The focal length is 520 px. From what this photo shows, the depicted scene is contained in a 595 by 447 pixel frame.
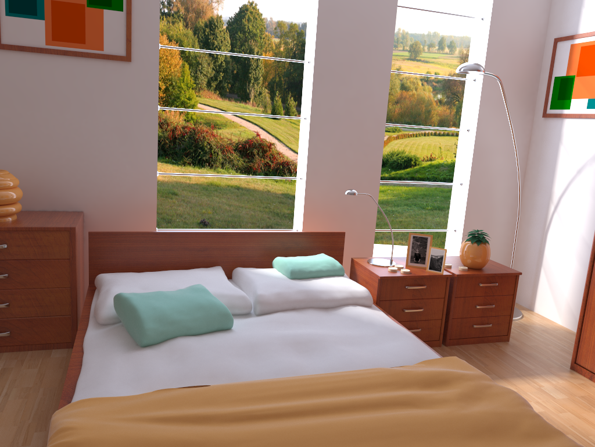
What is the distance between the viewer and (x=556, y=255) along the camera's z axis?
3.42m

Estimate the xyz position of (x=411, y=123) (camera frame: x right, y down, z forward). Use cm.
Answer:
(117, -103, 530)

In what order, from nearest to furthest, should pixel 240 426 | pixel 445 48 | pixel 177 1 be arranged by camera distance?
pixel 240 426 → pixel 177 1 → pixel 445 48

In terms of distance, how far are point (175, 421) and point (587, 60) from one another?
316 cm

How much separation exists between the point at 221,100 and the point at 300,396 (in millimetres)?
3863

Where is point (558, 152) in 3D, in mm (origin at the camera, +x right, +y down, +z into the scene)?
(1728, -467, 3409)

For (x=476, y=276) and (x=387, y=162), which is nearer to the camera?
(x=476, y=276)

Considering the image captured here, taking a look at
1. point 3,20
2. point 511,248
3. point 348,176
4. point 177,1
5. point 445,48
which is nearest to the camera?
point 3,20

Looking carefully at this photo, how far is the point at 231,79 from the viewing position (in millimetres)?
4981

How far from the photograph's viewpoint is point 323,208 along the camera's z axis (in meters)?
3.28

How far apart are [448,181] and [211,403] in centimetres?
438

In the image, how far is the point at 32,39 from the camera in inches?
103

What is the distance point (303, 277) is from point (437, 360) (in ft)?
2.93

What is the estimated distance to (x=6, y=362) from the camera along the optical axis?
2.39 metres

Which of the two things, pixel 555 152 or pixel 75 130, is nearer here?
pixel 75 130

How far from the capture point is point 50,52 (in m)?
2.64

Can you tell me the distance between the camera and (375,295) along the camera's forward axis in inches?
107

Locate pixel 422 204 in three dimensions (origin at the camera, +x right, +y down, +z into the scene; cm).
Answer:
(132, -20, 546)

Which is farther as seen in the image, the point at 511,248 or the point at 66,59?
the point at 511,248

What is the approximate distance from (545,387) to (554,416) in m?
0.28

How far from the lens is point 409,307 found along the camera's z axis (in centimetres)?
279

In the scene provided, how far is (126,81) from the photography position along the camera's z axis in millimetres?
2781

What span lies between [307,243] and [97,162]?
1249 millimetres
